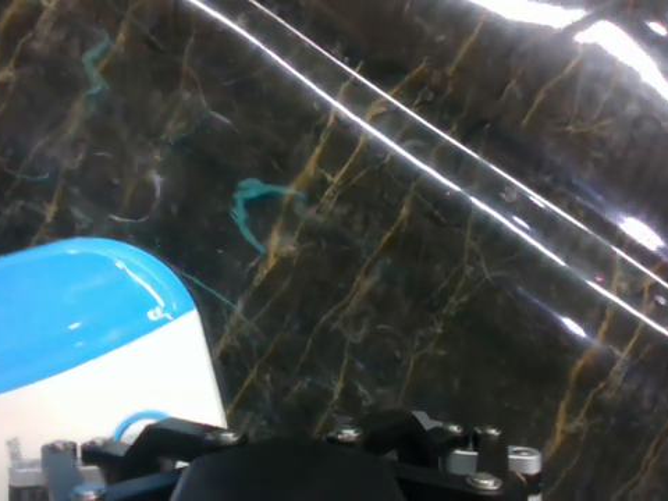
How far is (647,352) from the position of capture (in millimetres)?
287

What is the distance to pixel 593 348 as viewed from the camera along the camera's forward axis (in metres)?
0.284

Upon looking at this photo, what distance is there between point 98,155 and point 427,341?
16.6cm

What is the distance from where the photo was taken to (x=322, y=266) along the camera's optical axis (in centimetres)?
27.6

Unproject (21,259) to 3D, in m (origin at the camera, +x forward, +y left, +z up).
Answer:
(0.246, 0.125, -0.004)

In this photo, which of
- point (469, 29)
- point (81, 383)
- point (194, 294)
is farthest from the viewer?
point (469, 29)

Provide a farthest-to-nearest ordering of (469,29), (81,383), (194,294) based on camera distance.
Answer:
(469,29), (194,294), (81,383)

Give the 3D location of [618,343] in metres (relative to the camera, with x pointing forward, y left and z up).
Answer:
(0.286, -0.125, -0.041)

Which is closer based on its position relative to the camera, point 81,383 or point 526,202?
point 81,383

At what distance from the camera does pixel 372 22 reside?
0.286 metres

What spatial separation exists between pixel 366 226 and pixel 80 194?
12.6 centimetres

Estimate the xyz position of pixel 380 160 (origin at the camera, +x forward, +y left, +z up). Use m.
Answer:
(0.281, -0.021, 0.040)

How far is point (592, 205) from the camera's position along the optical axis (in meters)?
0.291

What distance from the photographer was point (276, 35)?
28.0 cm

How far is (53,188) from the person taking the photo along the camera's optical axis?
0.267 m

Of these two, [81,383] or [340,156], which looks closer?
[81,383]

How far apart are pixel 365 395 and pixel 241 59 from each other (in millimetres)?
158

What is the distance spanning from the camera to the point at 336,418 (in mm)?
273

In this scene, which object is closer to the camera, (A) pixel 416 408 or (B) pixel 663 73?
(A) pixel 416 408

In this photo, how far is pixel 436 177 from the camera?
0.930ft

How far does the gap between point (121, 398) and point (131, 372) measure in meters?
0.010

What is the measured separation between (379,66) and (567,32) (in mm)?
89

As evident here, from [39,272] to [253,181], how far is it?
96 mm
